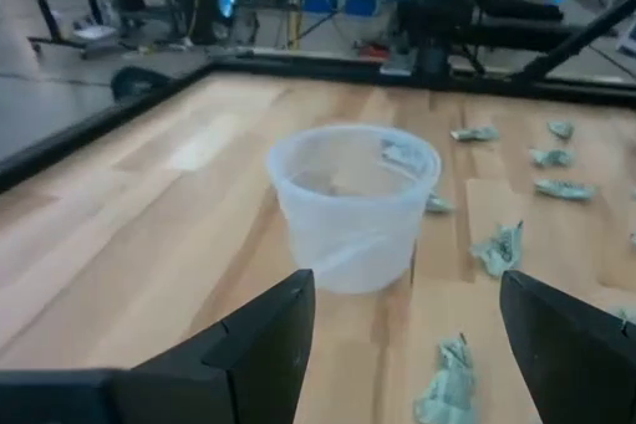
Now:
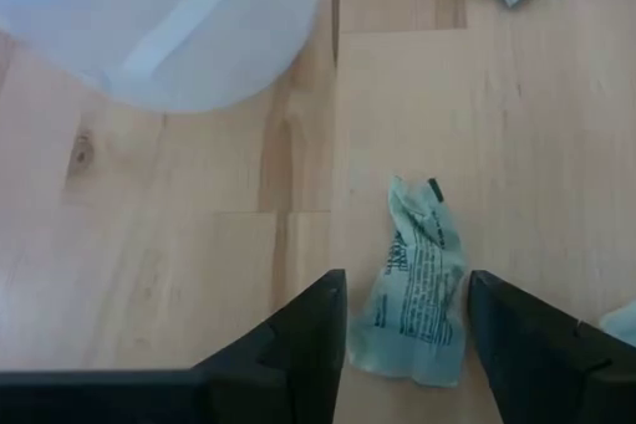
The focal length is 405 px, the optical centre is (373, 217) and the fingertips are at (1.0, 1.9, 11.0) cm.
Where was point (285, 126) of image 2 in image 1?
[385, 310]
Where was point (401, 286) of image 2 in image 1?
[445, 378]
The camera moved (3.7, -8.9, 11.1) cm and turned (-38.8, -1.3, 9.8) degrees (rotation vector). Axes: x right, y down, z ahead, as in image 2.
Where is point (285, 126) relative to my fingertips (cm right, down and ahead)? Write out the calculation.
Same point in image 1: (385, 310)
Lens distortion: small
Without the rotation = (385, 310) rotated by (38.8, 1.3, -9.8) degrees = (387, 17)
Parallax in y = 17 - 126 = -109 px
Pixels from centre = 17 - 217 = -200 px
Depth = (focal length * move down - pixels from centre * move ahead) / parallax = (405 * (-8.9) - (-200) * 11.1) / (-109) = (-3604.5 - (-2220)) / (-109) = -1384.5 / (-109) = 12.7 cm
Right of the camera = (x - centre x) * depth / focal length = (285 - 373) * 12.7 / 405 = -2.8 cm
Down from the camera = (y - centre y) * depth / focal length = (126 - 217) * 12.7 / 405 = -2.9 cm
Offset = (right, down, depth) - fingertips = (-2.8, -2.9, 12.7) - (1.0, 1.9, 11.0) = (-3.8, -4.8, 1.7) cm
Between the fingers? no
